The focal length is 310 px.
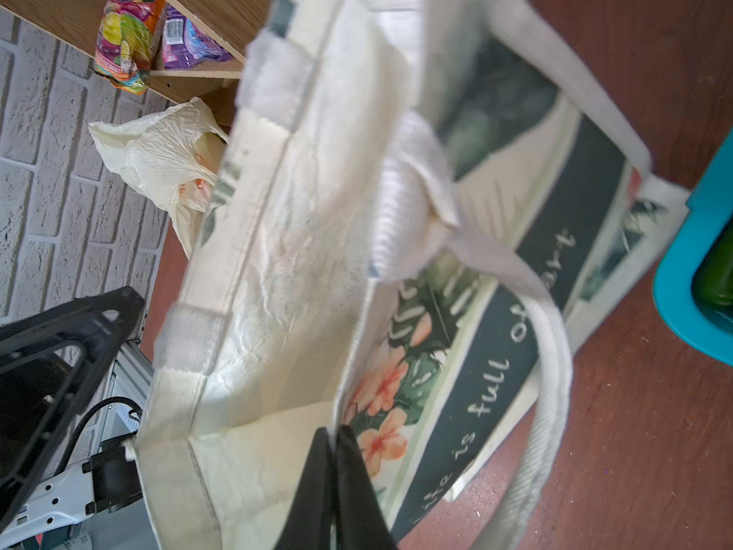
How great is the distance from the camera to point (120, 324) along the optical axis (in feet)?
0.530

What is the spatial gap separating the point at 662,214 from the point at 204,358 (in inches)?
10.63

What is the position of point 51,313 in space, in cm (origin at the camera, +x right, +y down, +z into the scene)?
(-14.8, 1.7, 13.0)

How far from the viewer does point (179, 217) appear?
0.423 metres

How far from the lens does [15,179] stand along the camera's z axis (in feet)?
1.461

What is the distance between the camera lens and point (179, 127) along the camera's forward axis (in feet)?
1.263

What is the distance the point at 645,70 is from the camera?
28.2 cm

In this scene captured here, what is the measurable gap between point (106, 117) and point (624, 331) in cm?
80.9

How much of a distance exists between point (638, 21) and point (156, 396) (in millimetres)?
436

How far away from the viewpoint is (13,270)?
0.473 metres

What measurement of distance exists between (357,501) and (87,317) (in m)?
0.152

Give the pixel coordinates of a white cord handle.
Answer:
(549, 371)

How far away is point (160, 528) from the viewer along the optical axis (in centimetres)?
11.1

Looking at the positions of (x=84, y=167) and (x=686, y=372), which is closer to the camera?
(x=686, y=372)

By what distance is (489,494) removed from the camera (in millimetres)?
313

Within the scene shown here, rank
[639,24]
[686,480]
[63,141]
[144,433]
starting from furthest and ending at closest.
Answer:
[63,141] → [639,24] → [686,480] → [144,433]

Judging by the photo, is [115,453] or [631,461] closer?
[631,461]

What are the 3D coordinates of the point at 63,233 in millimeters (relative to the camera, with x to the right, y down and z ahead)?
(-570, -73, 520)
